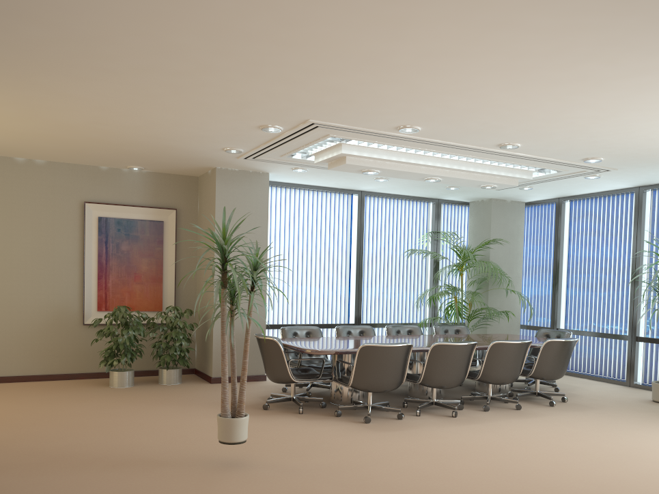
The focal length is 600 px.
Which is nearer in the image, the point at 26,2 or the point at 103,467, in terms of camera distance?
the point at 26,2

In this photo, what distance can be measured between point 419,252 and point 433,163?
9.69ft

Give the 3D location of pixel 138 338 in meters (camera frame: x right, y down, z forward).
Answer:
(-2.60, 1.25, 8.14)

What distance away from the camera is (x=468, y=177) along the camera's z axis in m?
7.92

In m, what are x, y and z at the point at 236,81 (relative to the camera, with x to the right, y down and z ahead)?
(-0.73, -1.29, 4.89)

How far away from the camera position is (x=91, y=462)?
15.2 feet

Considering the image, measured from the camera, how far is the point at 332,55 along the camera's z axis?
14.1 feet

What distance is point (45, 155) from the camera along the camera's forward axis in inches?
316

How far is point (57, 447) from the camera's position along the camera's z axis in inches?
197

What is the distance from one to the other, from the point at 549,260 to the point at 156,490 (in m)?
8.65

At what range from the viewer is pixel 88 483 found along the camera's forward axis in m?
4.15

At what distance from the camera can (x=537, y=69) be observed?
14.6ft

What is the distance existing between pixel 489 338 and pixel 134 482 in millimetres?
5506

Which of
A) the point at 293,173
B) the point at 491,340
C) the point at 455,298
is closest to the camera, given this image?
the point at 491,340

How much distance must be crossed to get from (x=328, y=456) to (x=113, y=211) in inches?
212

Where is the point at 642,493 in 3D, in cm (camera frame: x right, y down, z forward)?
(229, 180, 424)

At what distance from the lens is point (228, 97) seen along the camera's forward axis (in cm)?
533

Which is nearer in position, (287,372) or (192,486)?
(192,486)

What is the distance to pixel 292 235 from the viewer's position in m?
9.87

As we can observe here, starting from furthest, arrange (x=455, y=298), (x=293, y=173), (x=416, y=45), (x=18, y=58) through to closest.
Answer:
(x=455, y=298), (x=293, y=173), (x=18, y=58), (x=416, y=45)

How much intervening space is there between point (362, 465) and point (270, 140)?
373 cm

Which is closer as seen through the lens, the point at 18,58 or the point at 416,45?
the point at 416,45

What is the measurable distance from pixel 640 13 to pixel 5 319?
795cm
